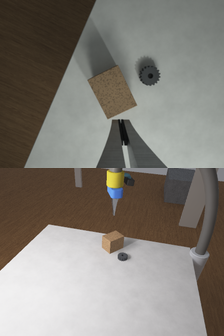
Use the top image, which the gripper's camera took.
Query: How far is the spot at column 217, row 93 away from the gear at pixel column 153, row 76?
(A) 37.7 cm
(B) 80.9 cm
(C) 173.4 cm
(D) 17.6 cm
Result: D
Query: I want to know how far the gear at pixel column 153, row 76 is from the camera.
(A) 30.0 cm
(B) 50.3 cm
(C) 17.9 cm
(D) 10.7 cm
Result: A
Query: What's the camera's distance to the spot at column 155, row 114?
(A) 33.1 cm
(B) 70.1 cm
Result: A
Query: How far away does the spot at column 66, row 48 sit from the point where this was shot?
(A) 46.0 cm
(B) 21.3 cm
(C) 9.9 cm
(D) 99.0 cm
Result: D
